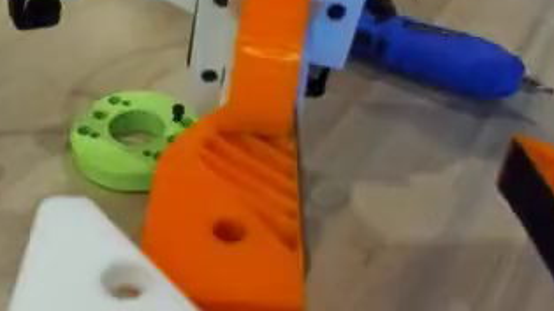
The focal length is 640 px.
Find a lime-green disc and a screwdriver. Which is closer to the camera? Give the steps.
Lime-green disc: pixel (125, 139), depth: about 44.5 cm
Screwdriver: pixel (444, 60), depth: about 49.4 cm
Compare the depths: 44.5 < 49.4
Closer: lime-green disc
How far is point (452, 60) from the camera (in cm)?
49.1
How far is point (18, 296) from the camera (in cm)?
12.9
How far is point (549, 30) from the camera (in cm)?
60.4
